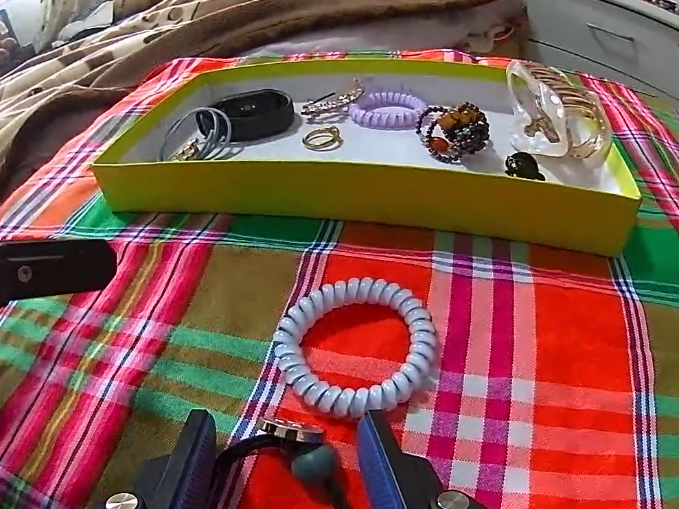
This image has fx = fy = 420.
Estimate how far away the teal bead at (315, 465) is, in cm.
12.1
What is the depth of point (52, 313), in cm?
18.5
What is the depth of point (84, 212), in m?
0.240
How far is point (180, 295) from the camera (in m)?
0.176
